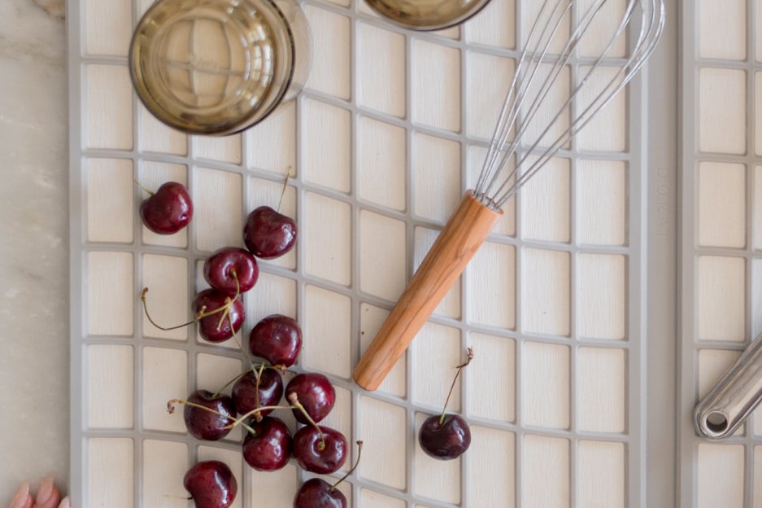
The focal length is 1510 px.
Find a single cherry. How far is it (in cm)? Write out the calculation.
Location: (447, 426)
Endpoints: (437, 458), (469, 348)
Span in pixels = √((469 - 437)² + (458 - 348)²) = 115 px
Physical span ≈ 6.2 cm
Depth = focal length · physical span / span in pixels = 1510 · 6.2 / 115 = 81.4 cm
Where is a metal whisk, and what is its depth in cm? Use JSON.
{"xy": [536, 120], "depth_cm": 82.4}
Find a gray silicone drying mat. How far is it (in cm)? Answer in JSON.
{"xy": [355, 212], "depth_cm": 82.8}
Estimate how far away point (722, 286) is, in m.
0.833
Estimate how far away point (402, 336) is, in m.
0.811
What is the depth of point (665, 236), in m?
0.838
